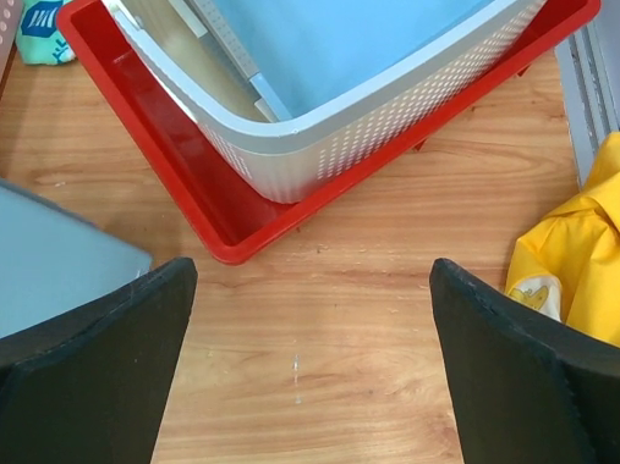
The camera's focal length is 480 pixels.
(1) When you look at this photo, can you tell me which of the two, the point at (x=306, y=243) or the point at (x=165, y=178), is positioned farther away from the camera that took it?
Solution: the point at (x=306, y=243)
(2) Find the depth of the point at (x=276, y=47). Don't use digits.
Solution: forty-four centimetres
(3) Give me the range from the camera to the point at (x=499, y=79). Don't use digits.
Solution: forty-one centimetres
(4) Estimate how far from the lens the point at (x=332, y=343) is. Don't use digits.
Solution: forty-four centimetres
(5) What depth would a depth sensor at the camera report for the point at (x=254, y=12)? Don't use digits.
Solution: forty-three centimetres
